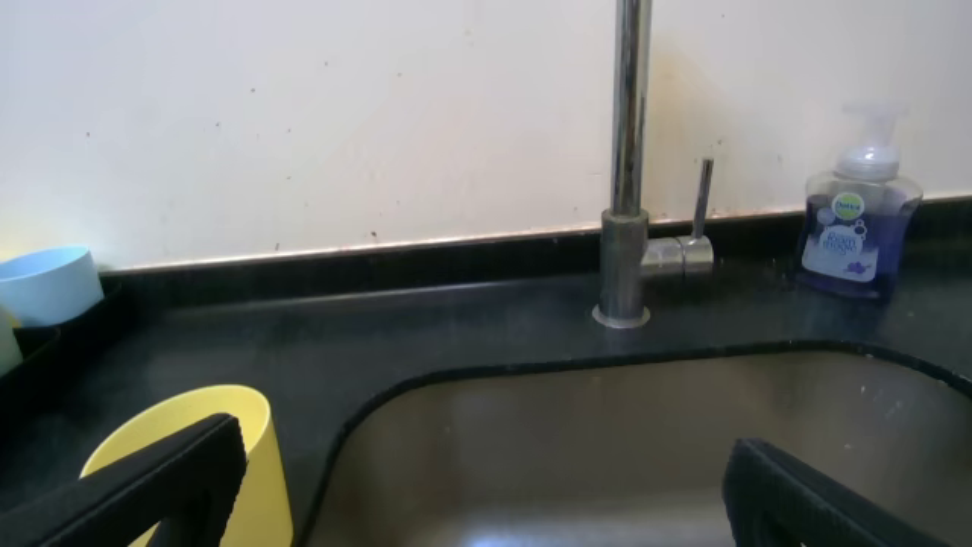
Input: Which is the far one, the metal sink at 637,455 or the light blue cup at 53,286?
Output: The light blue cup.
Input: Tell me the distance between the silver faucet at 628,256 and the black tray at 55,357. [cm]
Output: Approximately 48.2 cm.
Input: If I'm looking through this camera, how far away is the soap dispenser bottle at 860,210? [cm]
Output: Approximately 40.6 cm.
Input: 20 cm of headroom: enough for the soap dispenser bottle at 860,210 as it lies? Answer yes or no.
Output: Yes.
